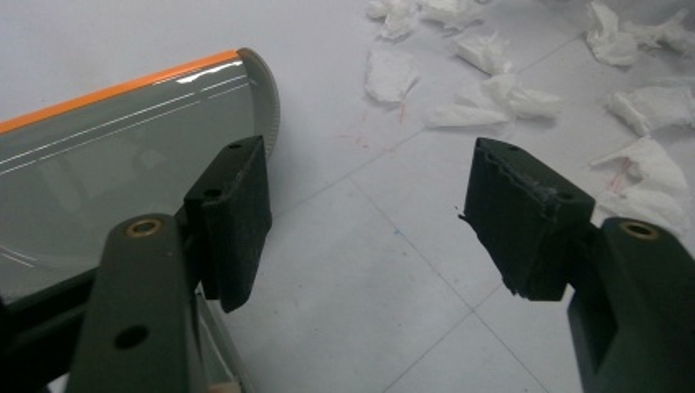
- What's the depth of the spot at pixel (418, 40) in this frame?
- In this image, the depth of the spot at pixel (418, 40) is roughly 26.2 cm.
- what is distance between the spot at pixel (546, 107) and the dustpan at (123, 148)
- Going straight from the spot at pixel (546, 107) to the dustpan at (123, 148) covers 25.1 cm.
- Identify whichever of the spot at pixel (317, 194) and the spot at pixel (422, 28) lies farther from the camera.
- Between the spot at pixel (317, 194) and the spot at pixel (422, 28), the object deeper in the scene is the spot at pixel (422, 28).
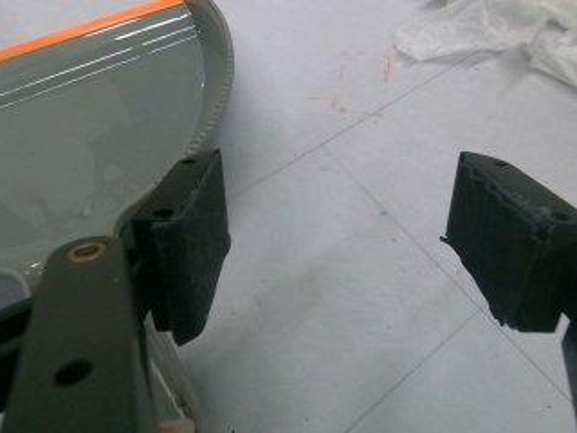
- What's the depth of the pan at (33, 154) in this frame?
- In this image, the depth of the pan at (33, 154) is roughly 17.3 cm.
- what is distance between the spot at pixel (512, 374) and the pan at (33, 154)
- Going straight from the spot at pixel (512, 374) to the pan at (33, 154) covers 20.4 cm.
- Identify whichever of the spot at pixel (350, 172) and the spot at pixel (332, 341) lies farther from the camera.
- Between the spot at pixel (350, 172) and the spot at pixel (332, 341), the object deeper in the scene is the spot at pixel (350, 172).
